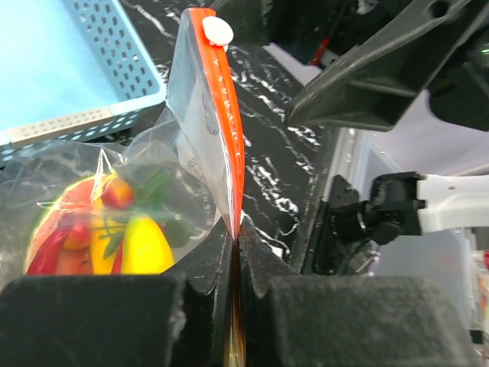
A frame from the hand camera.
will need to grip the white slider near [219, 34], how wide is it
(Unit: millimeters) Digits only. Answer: 15
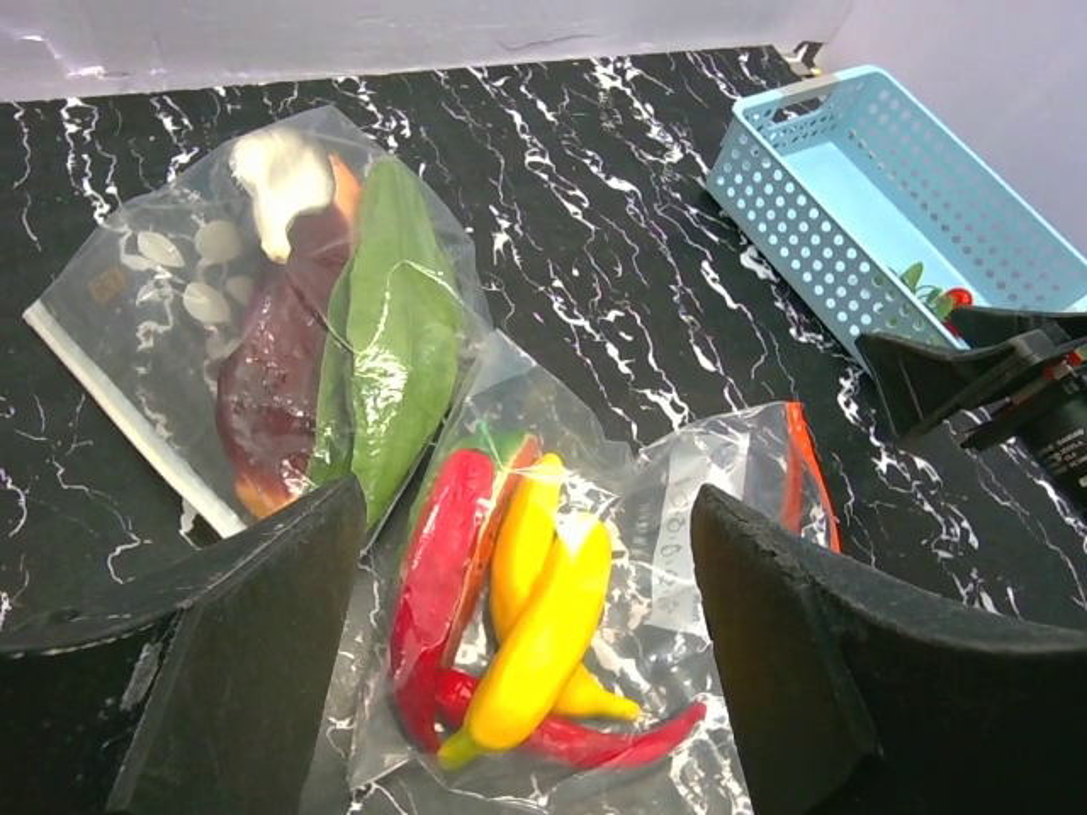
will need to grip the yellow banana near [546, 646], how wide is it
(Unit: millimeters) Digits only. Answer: 33
